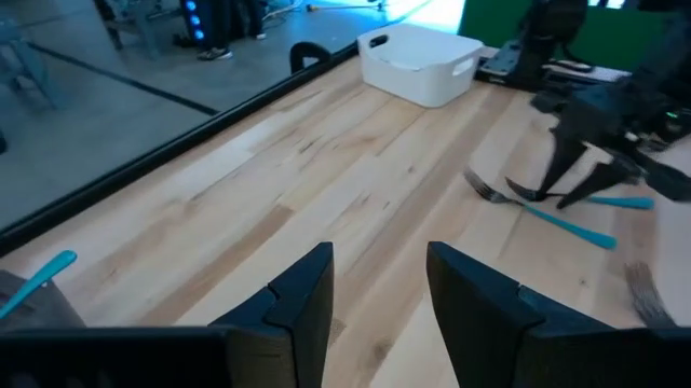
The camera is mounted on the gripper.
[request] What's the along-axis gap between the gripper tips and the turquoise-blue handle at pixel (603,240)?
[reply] 24.7 cm
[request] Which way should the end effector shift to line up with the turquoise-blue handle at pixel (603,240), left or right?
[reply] right
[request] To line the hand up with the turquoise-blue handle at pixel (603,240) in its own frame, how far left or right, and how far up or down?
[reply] 26.9 cm right; 12.0 cm down
